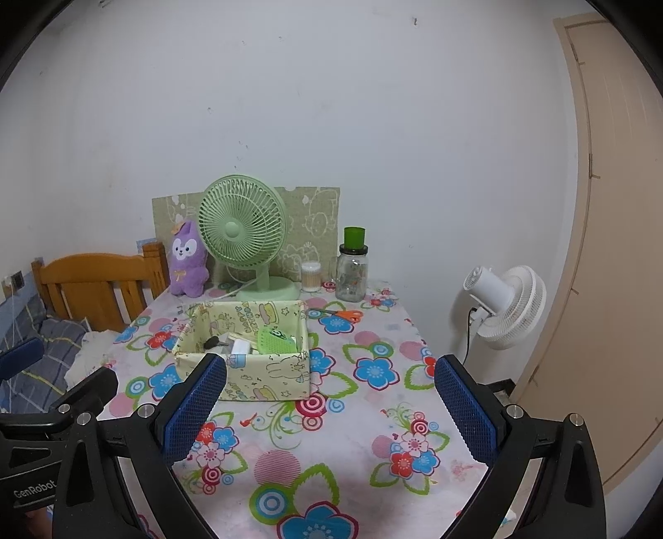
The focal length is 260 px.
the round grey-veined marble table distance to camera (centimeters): Not in this picture.
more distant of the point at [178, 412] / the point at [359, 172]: point at [359, 172]
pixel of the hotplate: No hotplate visible.
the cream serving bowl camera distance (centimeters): Cream serving bowl not visible.
